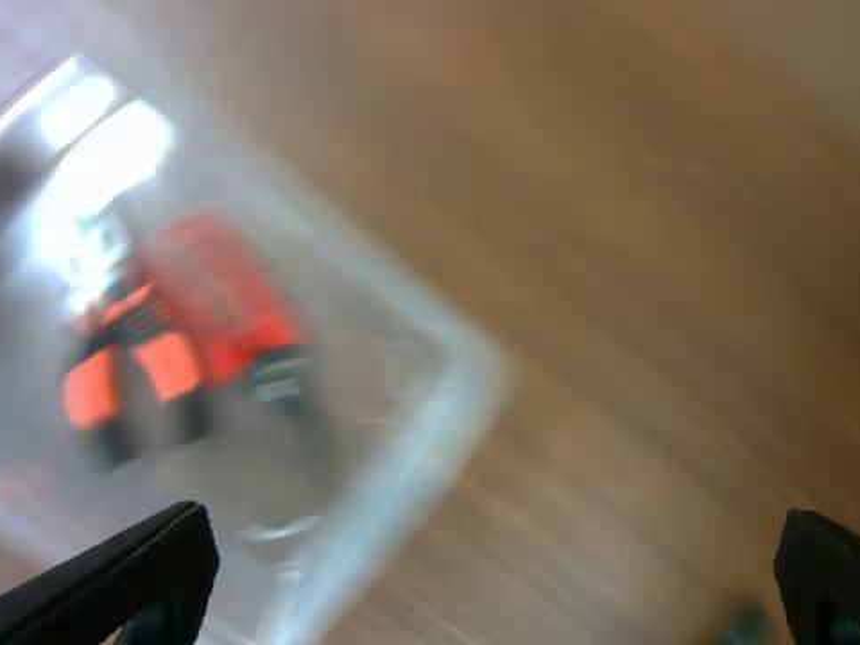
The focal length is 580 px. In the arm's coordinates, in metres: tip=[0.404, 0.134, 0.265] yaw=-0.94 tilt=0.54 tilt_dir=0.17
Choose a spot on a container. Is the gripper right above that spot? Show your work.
Container: pixel (318, 500)
Going straight down, the gripper lands at: (380, 397)
Gap right in the picture: about -0.037 m
Gap up in the picture: about -0.063 m
Picture right, in the arm's axes = (cos(yaw), sin(yaw)) = (cos(-0.94), sin(-0.94)) = (0.590, -0.808)
Picture up, in the arm's axes = (-sin(yaw), cos(yaw)) = (0.808, 0.590)
Move = gap right * picture right + gap up * picture up = -0.037 * (0.590, -0.808) + (-0.063) * (0.808, 0.590) = (-0.073, -0.007) m
Target = tip + move = (0.404, 0.134) + (-0.073, -0.007) = (0.331, 0.127) m
Distance to move = sqrt((-0.073)^2 + (-0.007)^2) = 0.073 m
Lined up (within 0.02 m)? 0.073 >= 0.02, so no
